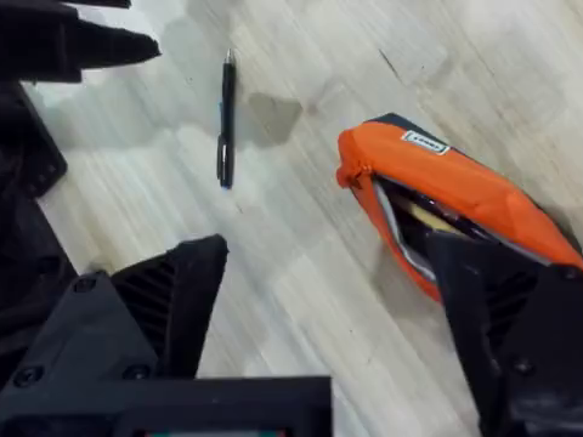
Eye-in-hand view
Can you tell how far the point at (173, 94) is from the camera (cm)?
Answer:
50 cm
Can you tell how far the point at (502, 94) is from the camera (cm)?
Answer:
37 cm
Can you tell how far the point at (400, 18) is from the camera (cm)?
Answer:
40 cm
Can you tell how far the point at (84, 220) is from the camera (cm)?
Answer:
57 cm
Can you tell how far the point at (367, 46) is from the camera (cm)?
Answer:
41 cm
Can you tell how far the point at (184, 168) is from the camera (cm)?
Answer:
51 cm
